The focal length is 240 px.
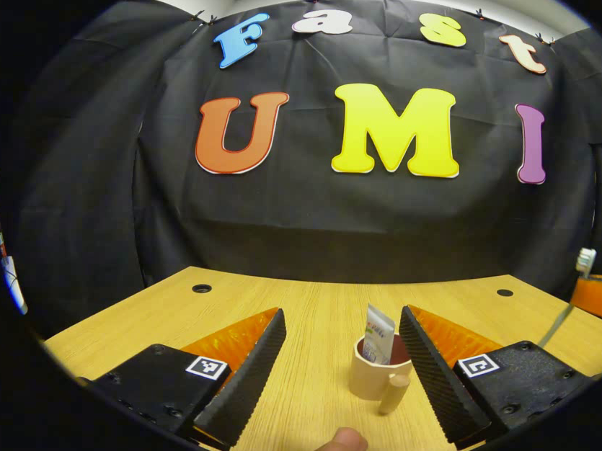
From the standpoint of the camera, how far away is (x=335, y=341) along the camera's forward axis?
0.347 m

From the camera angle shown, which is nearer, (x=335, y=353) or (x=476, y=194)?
(x=335, y=353)

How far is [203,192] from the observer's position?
2.099ft

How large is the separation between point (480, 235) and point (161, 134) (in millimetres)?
1076

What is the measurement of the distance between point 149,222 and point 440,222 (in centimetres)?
90.7

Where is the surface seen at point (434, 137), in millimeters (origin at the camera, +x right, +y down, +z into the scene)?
(355, -275, 510)

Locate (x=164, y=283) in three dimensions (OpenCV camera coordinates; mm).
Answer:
(-380, 178, 533)

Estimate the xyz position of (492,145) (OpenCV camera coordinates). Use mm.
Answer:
(546, -267, 462)

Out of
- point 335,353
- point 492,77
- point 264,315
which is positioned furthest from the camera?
point 492,77

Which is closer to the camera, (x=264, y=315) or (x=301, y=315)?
(x=264, y=315)

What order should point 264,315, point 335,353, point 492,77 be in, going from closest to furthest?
point 264,315, point 335,353, point 492,77

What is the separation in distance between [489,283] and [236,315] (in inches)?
27.41

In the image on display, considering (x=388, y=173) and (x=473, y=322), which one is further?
(x=388, y=173)

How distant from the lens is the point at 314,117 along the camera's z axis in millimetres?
581

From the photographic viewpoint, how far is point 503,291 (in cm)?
43.7

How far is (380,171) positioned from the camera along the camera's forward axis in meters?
0.554

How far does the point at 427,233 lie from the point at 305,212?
333 millimetres

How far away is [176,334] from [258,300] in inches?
8.90

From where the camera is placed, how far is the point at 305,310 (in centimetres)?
47.1

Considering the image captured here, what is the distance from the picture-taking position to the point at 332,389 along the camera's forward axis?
227 millimetres

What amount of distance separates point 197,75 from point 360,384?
40.65 inches

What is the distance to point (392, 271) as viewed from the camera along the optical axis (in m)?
0.583

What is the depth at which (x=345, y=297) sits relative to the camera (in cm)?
52.8
